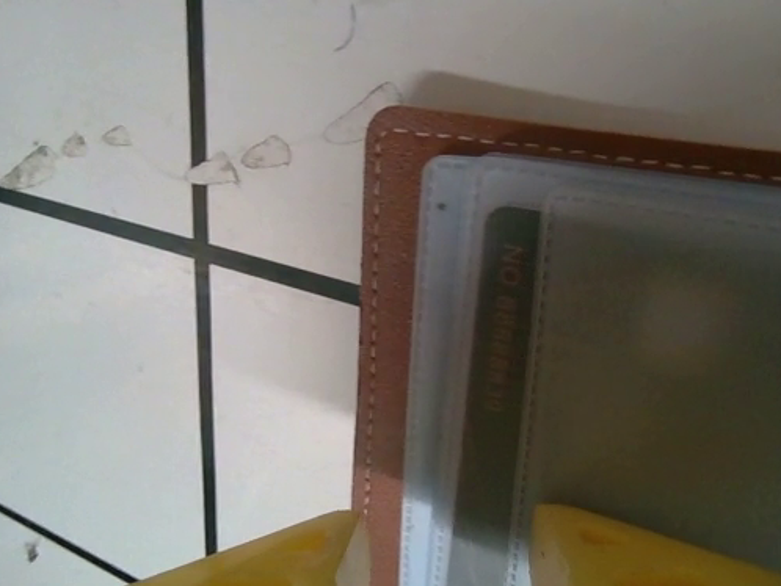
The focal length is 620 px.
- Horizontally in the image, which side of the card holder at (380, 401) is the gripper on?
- Right.
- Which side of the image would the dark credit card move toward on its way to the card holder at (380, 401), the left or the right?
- Left.
